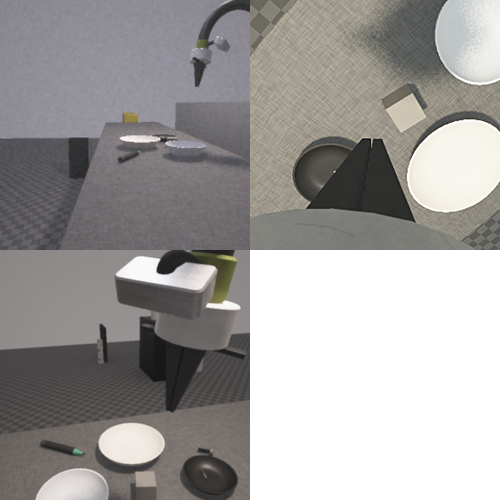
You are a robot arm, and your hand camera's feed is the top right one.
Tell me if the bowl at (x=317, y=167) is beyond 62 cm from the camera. nope
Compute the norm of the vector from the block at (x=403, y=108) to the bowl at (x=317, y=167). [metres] Roughly 0.161 m.
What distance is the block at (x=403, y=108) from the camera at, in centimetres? The block at (x=403, y=108) sits about 38.0 cm away.
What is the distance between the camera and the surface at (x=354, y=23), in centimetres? 36.7 cm or so.
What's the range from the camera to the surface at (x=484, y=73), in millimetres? About 390 mm from the camera.
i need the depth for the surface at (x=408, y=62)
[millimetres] Maybe 397 mm.
